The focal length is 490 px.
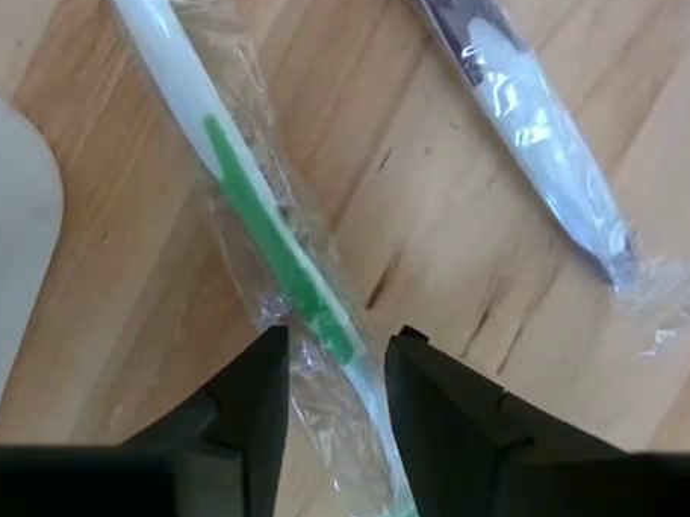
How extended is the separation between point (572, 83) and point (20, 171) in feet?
0.417

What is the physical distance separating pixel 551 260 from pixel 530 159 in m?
0.026

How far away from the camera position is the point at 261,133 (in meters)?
0.110

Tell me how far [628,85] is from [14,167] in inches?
5.56

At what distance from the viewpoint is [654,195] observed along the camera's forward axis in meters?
0.126

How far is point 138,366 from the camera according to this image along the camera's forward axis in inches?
4.37

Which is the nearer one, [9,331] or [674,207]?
[9,331]

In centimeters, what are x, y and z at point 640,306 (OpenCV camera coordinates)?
(7.2, 1.2, 12.9)

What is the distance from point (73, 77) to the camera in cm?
10.3

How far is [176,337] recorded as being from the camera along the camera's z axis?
11.2cm

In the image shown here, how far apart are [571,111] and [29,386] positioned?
0.143m

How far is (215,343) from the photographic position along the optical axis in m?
0.113

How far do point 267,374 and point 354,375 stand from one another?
4.1 centimetres

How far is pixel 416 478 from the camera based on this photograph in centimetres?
8.8

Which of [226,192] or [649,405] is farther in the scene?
[649,405]

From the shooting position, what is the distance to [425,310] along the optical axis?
120 millimetres

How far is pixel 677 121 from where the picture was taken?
0.125 metres

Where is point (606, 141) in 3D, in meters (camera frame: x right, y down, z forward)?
(0.061, -0.028, 0.123)

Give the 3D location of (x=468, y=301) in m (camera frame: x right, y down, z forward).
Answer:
(0.029, 0.010, 0.122)

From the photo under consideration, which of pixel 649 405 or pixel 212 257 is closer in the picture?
pixel 212 257

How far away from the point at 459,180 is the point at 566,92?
0.033m
